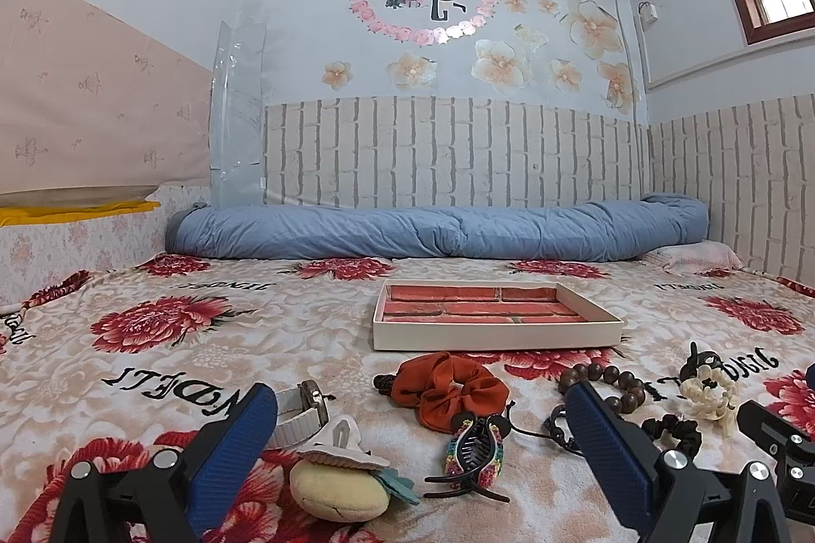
* **the orange scrunchie at column 424, row 383 - width:** 0.091 m
